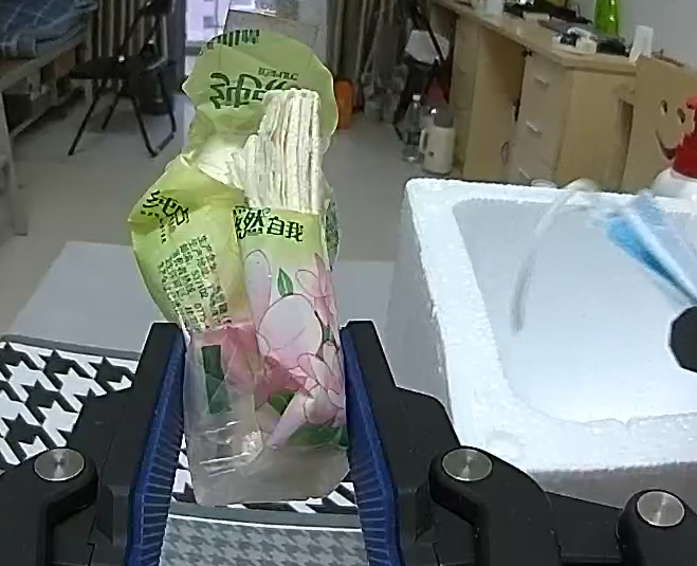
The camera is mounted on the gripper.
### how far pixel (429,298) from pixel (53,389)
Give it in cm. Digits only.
27.0

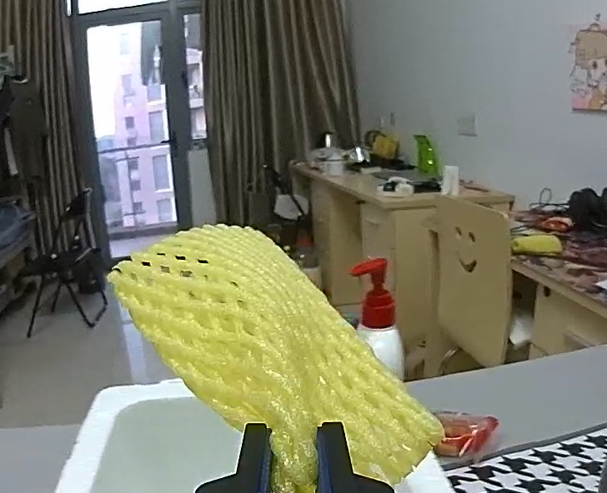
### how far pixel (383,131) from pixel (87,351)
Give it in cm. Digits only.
229.6

